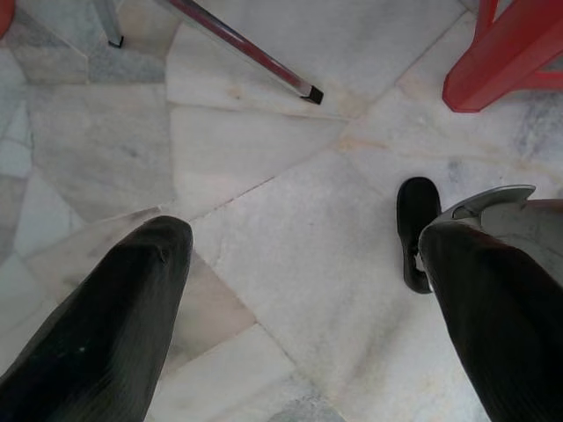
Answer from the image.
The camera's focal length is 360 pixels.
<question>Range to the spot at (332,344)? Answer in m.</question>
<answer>0.648</answer>
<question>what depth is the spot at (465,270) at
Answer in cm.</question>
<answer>7.9</answer>
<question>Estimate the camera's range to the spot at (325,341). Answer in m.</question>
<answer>0.649</answer>
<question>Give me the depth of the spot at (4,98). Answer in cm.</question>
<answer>75.3</answer>
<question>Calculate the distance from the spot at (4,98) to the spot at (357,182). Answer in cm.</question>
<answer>75.5</answer>
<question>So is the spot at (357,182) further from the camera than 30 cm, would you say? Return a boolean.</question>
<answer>True</answer>
